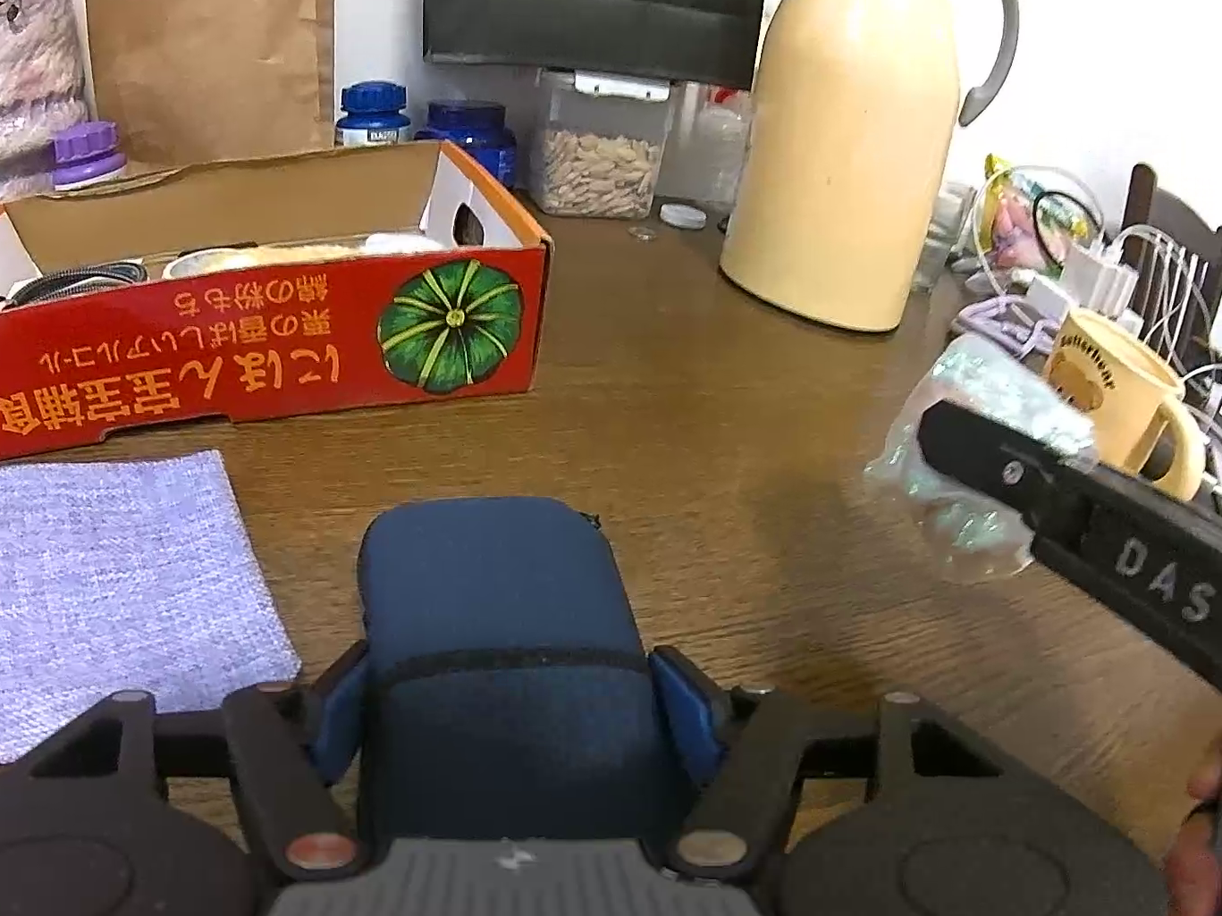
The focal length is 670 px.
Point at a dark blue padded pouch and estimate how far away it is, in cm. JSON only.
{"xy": [510, 704], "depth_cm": 12.1}
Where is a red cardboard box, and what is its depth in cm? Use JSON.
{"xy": [441, 324], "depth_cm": 25.7}
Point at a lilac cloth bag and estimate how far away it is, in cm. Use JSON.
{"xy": [4, 599], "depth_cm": 15.1}
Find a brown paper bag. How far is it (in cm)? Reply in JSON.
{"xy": [202, 18], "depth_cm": 37.0}
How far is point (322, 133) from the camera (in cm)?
46.7
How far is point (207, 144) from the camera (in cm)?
43.2
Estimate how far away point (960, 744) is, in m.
0.07
